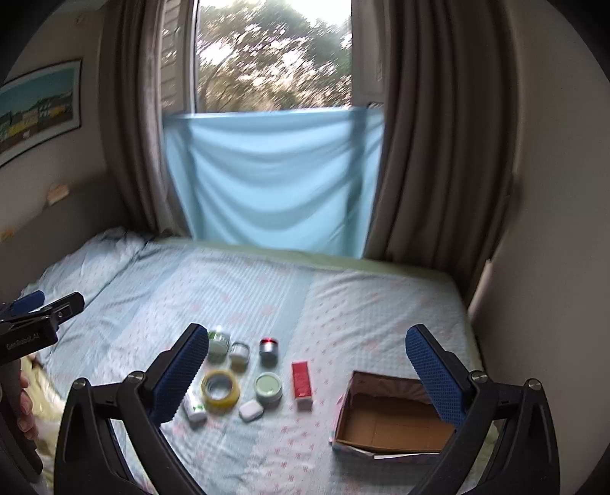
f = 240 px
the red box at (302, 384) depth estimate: 20.2 inches
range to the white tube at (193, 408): 17.5 inches
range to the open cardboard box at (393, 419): 17.2 inches
